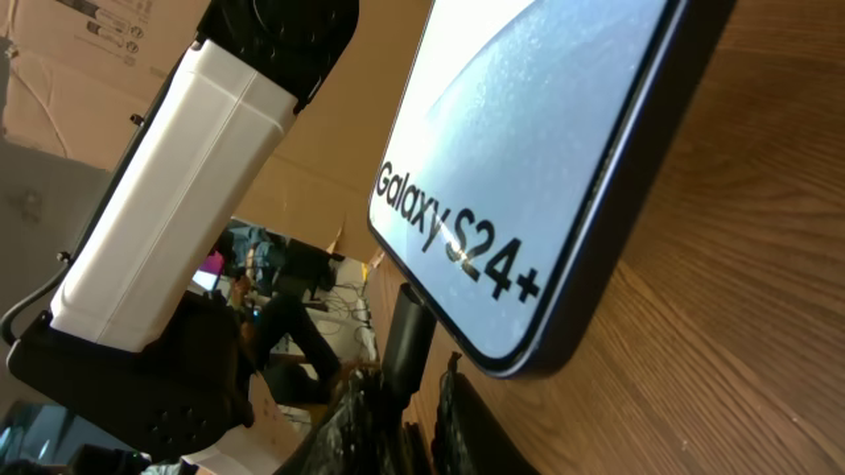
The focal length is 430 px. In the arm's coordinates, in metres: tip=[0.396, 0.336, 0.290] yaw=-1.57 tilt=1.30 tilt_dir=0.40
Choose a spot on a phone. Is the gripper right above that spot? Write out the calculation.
Phone: at (549, 87)
Spot straight below the gripper: (418, 392)
Error right in the picture ~ 0.061 m
Error up in the picture ~ 0.021 m
Picture right, in the arm's axes = (cos(yaw), sin(yaw)) = (cos(-1.57), sin(-1.57)) = (0.001, -1.000)
Picture up, in the arm's axes = (-sin(yaw), cos(yaw)) = (1.000, 0.001)
Move = error right * picture right + error up * picture up = 0.061 * (0.001, -1.000) + 0.021 * (1.000, 0.001) = (0.021, -0.061) m
Target = tip + move = (0.396, 0.336) + (0.021, -0.061) = (0.417, 0.275) m
Distance to move = sqrt(0.021**2 + (-0.061)**2) = 0.065 m
Lined up (within 0.02 m)? 0.065 >= 0.02, so no
